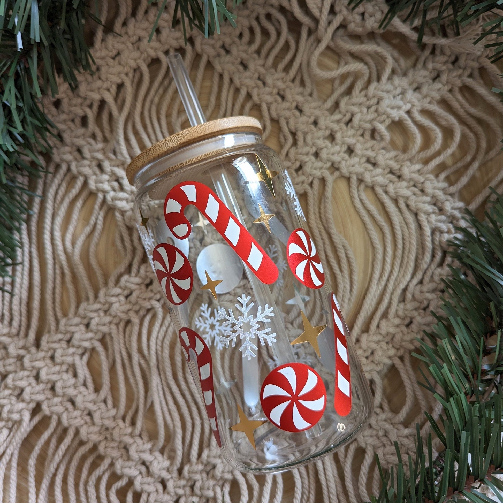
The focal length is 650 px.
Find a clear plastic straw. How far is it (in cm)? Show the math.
Location: (185, 89)
Opposite edges: (172, 54), (199, 123)
Apparent size = √((199 − 172)² + (123 − 54)²) = 74 px
Physical size ≈ 3.3 cm
Distance = focal length × physical size ÷ apparent size = 650 × 3.3 ÷ 74 = 29.0 cm
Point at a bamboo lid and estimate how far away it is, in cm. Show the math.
Location: (192, 139)
Opposite edges: (126, 169), (255, 119)
Apparent size = √((255 − 126)² + (169 − 119)²) = 138 px
Physical size ≈ 5.4 cm
Distance = focal length × physical size ÷ apparent size = 650 × 5.4 ÷ 138 = 25.4 cm
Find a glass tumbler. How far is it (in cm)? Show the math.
Location: (247, 295)
Opposite edges: (187, 129), (307, 461)
Apparent size = √((307 − 187)² + (461 − 129)²) = 353 px
Physical size ≈ 14.3 cm
Distance = focal length × physical size ÷ apparent size = 650 × 14.3 ÷ 353 = 26.3 cm
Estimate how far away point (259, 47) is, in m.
0.309
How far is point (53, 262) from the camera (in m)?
0.310
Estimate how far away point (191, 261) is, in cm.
26.2
